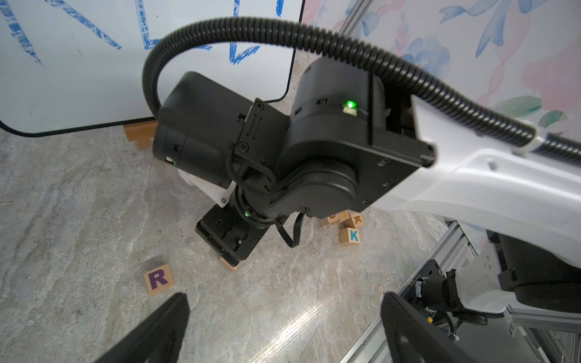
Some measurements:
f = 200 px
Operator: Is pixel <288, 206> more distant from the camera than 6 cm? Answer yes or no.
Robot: yes
